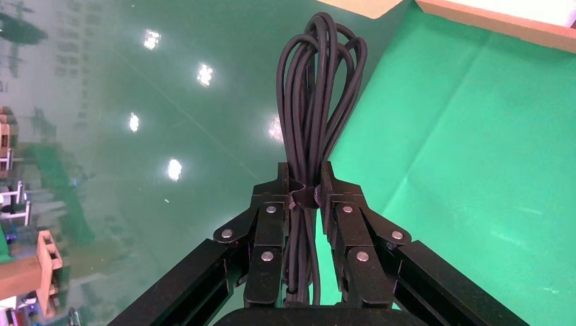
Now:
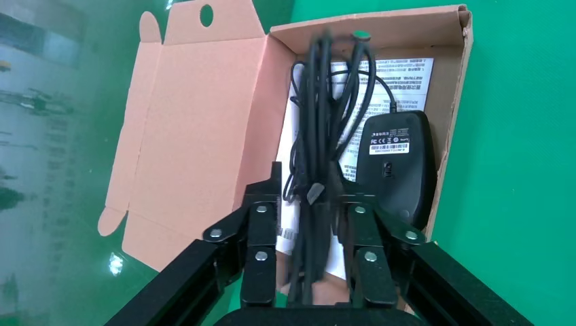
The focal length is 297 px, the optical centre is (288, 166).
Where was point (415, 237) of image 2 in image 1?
on the gripper
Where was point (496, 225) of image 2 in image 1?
out of view
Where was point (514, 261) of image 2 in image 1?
out of view
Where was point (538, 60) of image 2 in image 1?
out of view
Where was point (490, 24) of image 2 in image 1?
out of view
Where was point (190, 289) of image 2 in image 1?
on the gripper
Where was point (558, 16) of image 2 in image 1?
out of view
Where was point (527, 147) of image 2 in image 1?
out of view
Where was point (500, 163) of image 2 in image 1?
out of view
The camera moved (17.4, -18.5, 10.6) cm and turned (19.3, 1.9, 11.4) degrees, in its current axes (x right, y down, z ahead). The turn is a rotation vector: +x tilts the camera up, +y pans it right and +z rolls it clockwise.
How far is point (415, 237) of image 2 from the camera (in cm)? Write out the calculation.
In image 1: it moves with the camera, so can't triangulate
Depth by eye ≈ 10.6 cm
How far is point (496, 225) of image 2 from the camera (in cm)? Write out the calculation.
In image 1: out of view, so can't triangulate
Depth by eye ≈ 19.6 cm
